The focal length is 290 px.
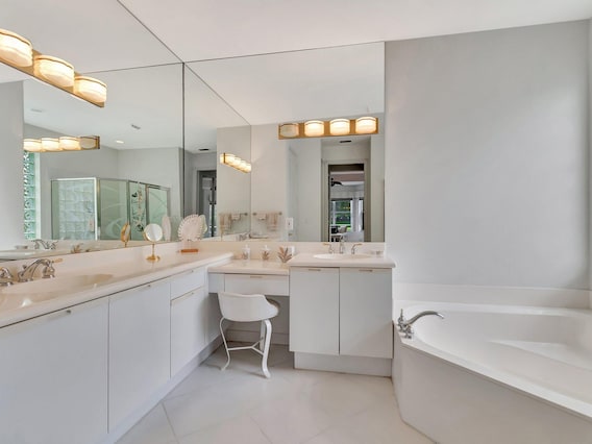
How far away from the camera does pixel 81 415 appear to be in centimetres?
121

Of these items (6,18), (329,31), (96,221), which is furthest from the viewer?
(329,31)

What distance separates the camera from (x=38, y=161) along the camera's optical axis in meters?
1.51

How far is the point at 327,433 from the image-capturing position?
5.04ft

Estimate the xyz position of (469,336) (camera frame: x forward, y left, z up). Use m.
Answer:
(2.03, -1.23, -0.80)

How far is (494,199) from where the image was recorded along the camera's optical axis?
2214 mm

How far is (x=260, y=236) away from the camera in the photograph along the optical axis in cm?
278

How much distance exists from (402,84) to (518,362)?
7.03 ft

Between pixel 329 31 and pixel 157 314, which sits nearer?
pixel 157 314

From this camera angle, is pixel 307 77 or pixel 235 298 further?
pixel 307 77

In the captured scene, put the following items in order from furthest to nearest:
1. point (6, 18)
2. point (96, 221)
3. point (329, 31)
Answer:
point (329, 31) > point (96, 221) > point (6, 18)

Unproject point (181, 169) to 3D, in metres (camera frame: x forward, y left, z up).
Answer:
(2.63, 1.02, 0.47)

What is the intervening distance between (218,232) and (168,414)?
5.12ft

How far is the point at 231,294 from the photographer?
6.65 ft

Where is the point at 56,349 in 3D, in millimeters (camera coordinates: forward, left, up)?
(1113, 904, -483)

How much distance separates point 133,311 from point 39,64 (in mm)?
1350

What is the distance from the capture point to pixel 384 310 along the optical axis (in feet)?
6.57

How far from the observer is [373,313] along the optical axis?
6.61 ft

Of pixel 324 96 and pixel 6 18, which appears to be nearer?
pixel 6 18

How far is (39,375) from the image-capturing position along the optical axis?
3.45ft

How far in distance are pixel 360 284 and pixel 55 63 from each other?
7.27ft

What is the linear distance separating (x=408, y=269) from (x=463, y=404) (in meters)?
1.13

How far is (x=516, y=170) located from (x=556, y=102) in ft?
1.80
